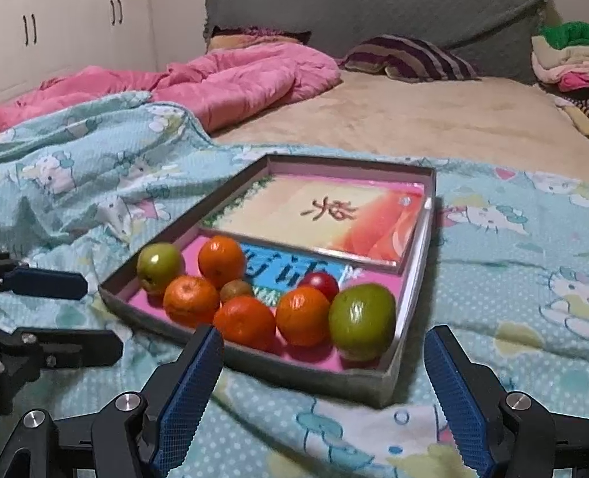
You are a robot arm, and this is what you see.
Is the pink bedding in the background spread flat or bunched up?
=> The pink bedding is bunched up.
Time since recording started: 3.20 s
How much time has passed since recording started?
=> 3.20 s have passed since recording started.
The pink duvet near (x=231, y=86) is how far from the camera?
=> 0.808m
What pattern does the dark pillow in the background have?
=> Stripes
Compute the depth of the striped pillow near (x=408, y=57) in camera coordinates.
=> 1.303m
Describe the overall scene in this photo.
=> A shallow box holding round red, orange and green fruit-like items rests on a light blue patterned cloth, with black gripper parts at the edges of the view. Behind it are a bunched-up pink cover, a beige surface and a dark striped pillow. White cabinet doors are visible at the upper left.
